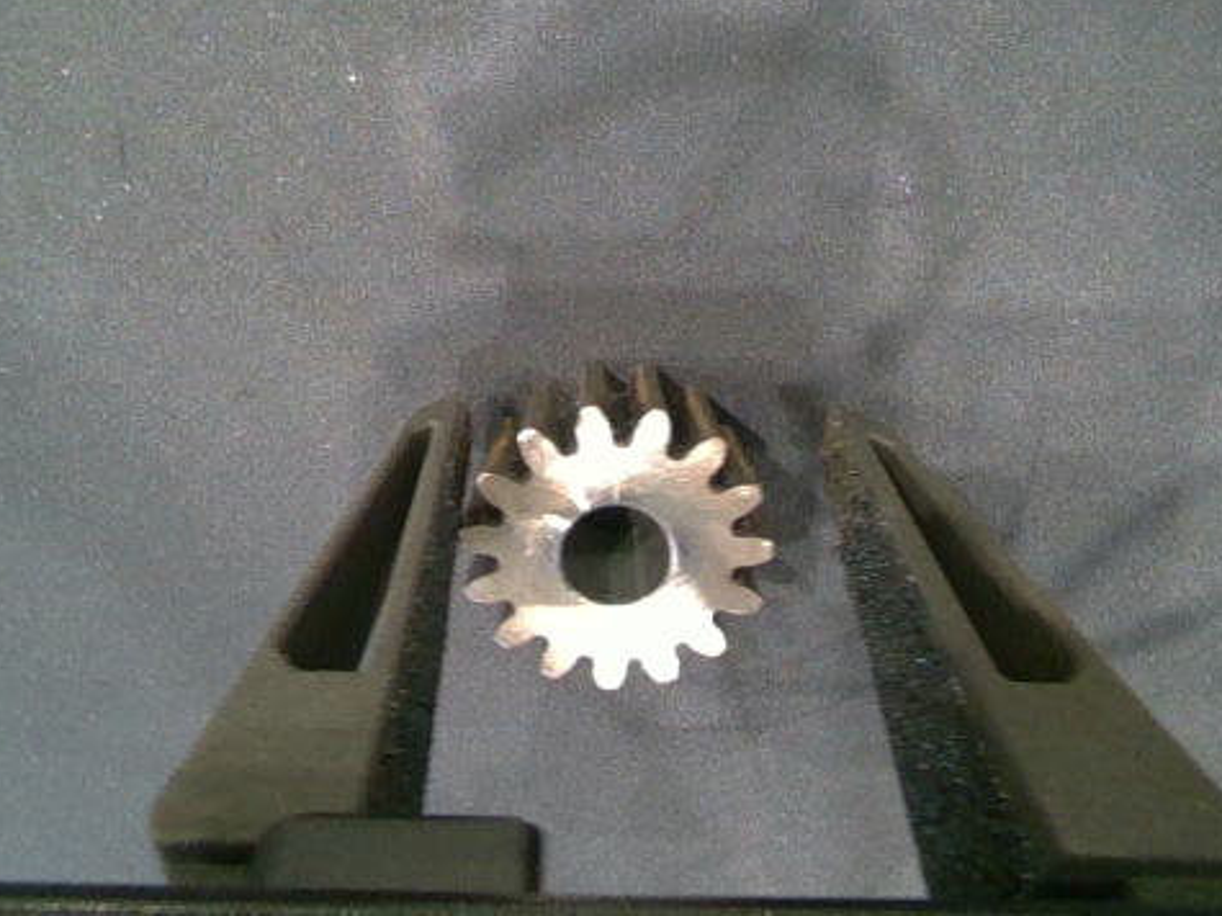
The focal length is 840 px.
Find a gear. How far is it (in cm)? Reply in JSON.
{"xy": [623, 557], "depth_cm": 11.4}
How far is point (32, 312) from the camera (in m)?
0.12
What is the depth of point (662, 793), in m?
0.15
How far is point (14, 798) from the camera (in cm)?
15.4
